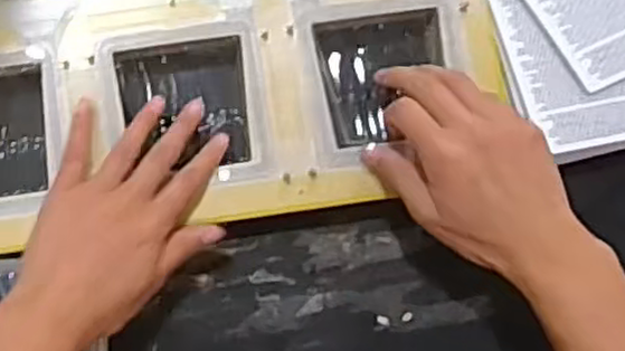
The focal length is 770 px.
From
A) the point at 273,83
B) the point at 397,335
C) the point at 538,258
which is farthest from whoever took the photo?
the point at 397,335

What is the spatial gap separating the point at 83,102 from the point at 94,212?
77 millimetres

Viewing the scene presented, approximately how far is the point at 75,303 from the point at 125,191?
7.6cm

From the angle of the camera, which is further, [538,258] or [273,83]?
[273,83]

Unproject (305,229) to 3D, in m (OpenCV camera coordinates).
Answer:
(-0.006, 0.038, 0.554)

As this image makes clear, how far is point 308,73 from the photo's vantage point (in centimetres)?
51.9

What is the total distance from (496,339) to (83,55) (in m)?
0.341

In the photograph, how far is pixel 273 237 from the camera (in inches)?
21.65

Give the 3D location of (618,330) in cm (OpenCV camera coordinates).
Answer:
(15.7, 7.9, 44.6)

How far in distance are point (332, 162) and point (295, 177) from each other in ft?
0.086

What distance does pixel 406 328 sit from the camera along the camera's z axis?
56.3 cm

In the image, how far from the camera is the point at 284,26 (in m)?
0.517

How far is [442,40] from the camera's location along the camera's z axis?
53.8cm

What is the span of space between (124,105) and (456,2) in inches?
9.26

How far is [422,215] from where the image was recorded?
1.588 feet

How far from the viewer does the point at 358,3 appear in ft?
1.730

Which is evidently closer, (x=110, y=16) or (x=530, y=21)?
(x=110, y=16)

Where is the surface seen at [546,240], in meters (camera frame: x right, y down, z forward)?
(0.125, 0.034, 0.456)

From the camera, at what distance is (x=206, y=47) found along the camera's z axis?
51.2 cm

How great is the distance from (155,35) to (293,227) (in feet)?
0.545

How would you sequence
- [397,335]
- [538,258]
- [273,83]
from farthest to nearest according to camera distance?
[397,335], [273,83], [538,258]

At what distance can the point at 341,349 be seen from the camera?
0.556m
